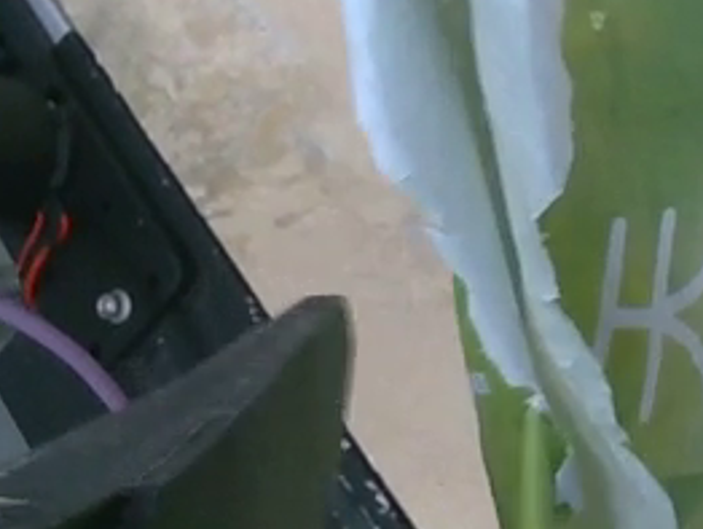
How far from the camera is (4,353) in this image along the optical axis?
19.50 inches

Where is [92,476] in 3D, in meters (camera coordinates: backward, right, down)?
(-0.091, -0.020, 0.017)

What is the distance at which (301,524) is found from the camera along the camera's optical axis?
0.13m

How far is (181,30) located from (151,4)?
21 mm

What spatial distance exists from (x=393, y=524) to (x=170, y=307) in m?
0.13

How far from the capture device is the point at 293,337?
0.430ft

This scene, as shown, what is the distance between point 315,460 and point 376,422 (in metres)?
0.26

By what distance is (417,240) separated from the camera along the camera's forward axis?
1.255ft

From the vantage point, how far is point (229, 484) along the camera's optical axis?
0.10m

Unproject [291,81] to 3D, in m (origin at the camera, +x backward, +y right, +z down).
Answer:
(-0.415, -0.022, -0.070)

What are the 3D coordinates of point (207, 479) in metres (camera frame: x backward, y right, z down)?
(-0.099, -0.012, 0.019)

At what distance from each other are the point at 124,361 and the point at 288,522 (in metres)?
0.34

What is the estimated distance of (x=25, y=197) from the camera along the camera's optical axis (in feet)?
1.49

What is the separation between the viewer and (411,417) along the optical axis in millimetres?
383

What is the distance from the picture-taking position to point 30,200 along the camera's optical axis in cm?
45.6

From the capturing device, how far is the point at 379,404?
1.283ft
